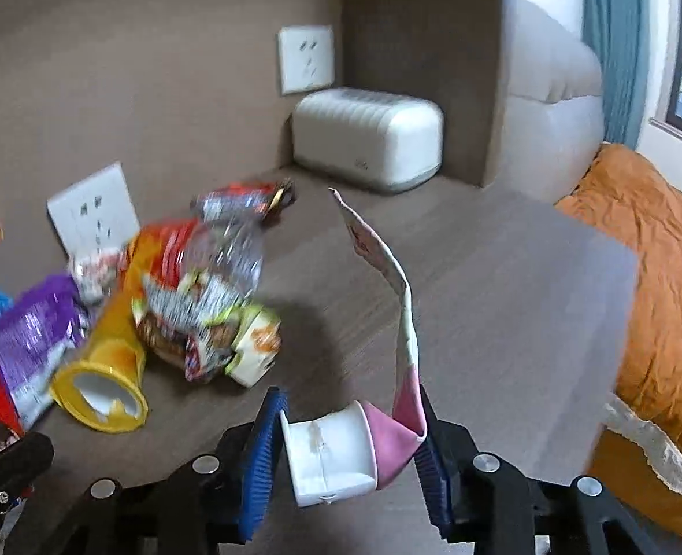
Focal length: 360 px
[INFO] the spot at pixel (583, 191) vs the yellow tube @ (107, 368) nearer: the yellow tube @ (107, 368)
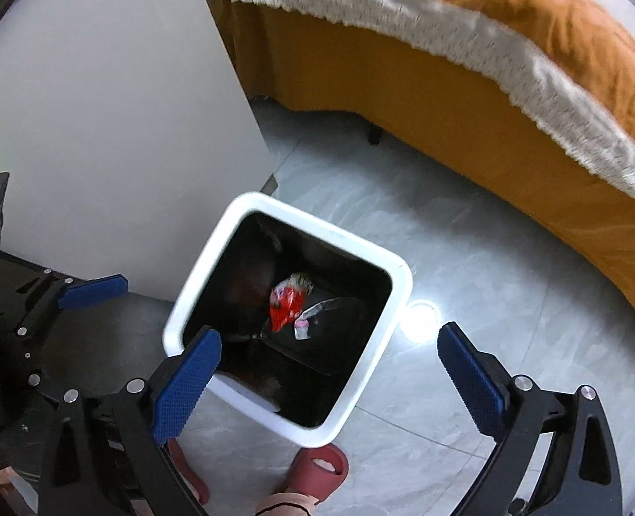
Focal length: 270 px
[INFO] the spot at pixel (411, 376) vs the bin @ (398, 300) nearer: the bin @ (398, 300)
